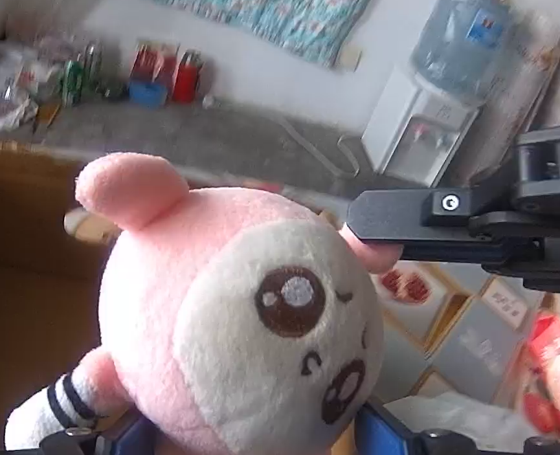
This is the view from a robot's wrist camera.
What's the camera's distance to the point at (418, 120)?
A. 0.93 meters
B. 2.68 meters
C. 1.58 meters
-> C
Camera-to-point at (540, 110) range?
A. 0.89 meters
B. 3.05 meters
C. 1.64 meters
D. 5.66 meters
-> C
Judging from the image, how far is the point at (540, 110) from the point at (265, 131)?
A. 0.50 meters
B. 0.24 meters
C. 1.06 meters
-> C
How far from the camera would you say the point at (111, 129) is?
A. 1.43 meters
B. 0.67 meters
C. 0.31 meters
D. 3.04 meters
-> A
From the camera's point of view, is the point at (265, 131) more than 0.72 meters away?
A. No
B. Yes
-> B
